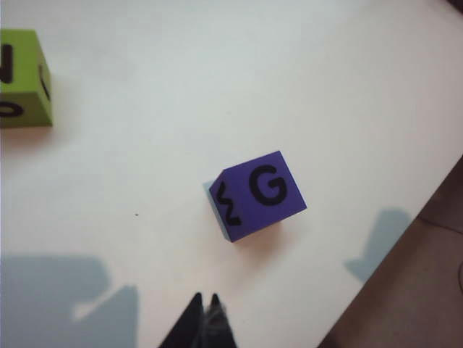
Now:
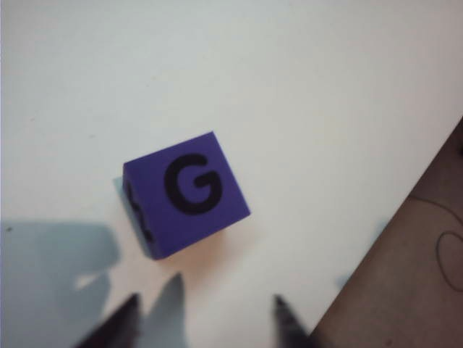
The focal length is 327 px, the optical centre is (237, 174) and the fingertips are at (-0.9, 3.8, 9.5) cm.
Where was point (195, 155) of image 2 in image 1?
[268, 166]
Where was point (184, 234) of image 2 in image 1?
[263, 218]
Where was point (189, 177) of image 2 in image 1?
[265, 181]
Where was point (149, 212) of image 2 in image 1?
[239, 203]
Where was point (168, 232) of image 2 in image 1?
[252, 216]
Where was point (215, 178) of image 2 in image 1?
[282, 182]
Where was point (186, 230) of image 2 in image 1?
[263, 215]
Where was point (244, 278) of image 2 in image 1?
[296, 261]
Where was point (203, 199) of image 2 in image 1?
[274, 195]
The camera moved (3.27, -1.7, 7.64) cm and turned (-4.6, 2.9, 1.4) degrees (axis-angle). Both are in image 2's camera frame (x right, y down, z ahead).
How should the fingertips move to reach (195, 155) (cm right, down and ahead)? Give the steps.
Same point in image 1: (268, 166)
Lens distortion: small
With the camera's turn undone = (268, 166) rotated by (4.6, -2.9, -1.4) degrees = (251, 139)
Disparity in x = 251 - 195 = 56 px
Pixels from centre = 251 - 237 = 14 px
Depth = (focal length * move right - pixels from centre * move ahead) / disparity = (327 * 3.27 - 14 * 7.64) / 56 = (1069.29 - 106.96) / 56 = 962.33 / 56 = 17.2 cm
Right of the camera = (x - centre x) * depth / focal length = (195 - 237) * 17.2 / 327 = -2.2 cm
Down from the camera = (y - centre y) * depth / focal length = (155 - 174) * 17.2 / 327 = -1.0 cm
From the fingertips = (right, down, depth) - fingertips = (-2.2, -1.0, 17.2) - (-0.9, 3.8, 9.5) = (-1.3, -4.8, 7.7) cm
If I closed now, would that point be between the fingertips? no
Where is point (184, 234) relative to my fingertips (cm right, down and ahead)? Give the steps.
Same point in image 1: (263, 218)
Lens distortion: small
With the camera's turn undone = (263, 218) rotated by (4.6, -2.9, -1.4) degrees = (247, 191)
Disparity in x = 247 - 184 = 63 px
Pixels from centre = 247 - 237 = 10 px
Depth = (focal length * move right - pixels from centre * move ahead) / disparity = (327 * 3.27 - 10 * 7.64) / 63 = (1069.29 - 76.4) / 63 = 992.89 / 63 = 15.8 cm
Right of the camera = (x - centre x) * depth / focal length = (184 - 237) * 15.8 / 327 = -2.6 cm
Down from the camera = (y - centre y) * depth / focal length = (234 - 174) * 15.8 / 327 = 2.9 cm
From the fingertips = (right, down, depth) - fingertips = (-2.6, 2.9, 15.8) - (-0.9, 3.8, 9.5) = (-1.7, -0.9, 6.3) cm
If I closed now, would that point be between the fingertips? no
